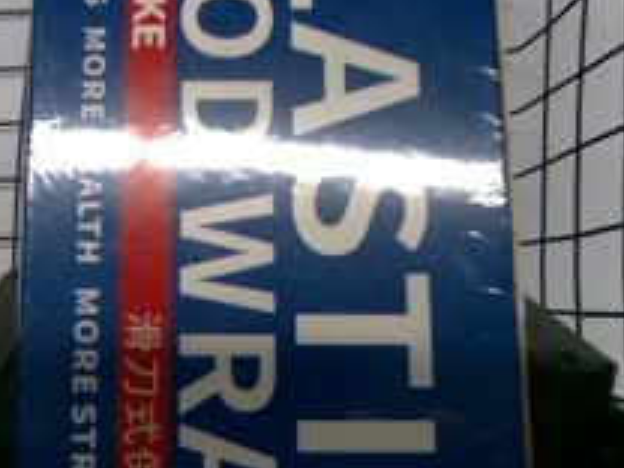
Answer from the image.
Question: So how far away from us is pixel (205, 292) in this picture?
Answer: 2.6 in

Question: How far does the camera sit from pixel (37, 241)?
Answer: 2.5 in

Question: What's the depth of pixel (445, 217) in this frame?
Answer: 2.8 in

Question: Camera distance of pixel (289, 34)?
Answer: 2.8 in

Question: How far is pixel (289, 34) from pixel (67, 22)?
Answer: 0.9 in

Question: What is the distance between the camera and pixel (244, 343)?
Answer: 2.6 in

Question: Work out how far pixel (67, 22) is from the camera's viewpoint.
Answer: 2.6 in

